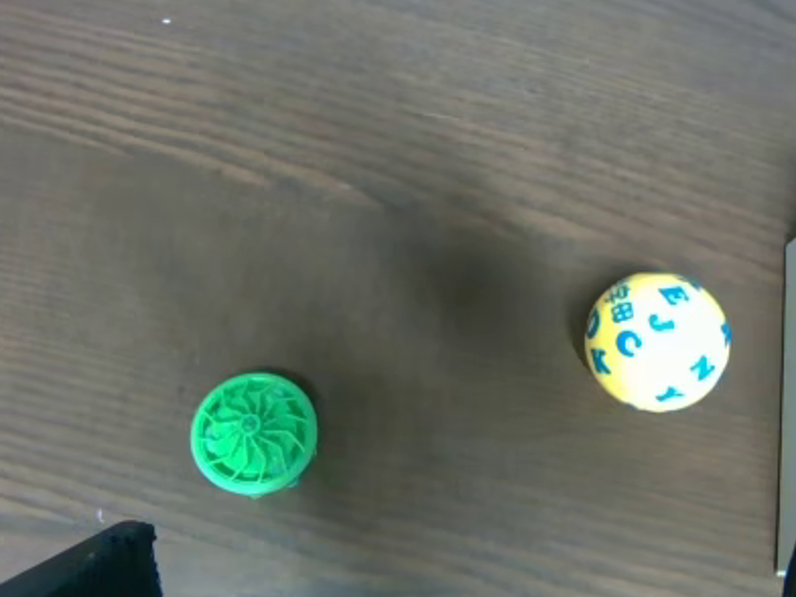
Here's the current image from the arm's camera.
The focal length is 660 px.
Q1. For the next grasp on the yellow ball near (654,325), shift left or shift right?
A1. right

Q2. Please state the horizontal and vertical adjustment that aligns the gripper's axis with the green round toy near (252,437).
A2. 8.8 centimetres left / 9.2 centimetres down

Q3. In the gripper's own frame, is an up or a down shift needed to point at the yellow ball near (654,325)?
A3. down

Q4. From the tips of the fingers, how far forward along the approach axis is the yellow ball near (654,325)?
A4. approximately 18.4 centimetres

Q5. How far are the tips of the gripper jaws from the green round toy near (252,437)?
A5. approximately 20.2 centimetres

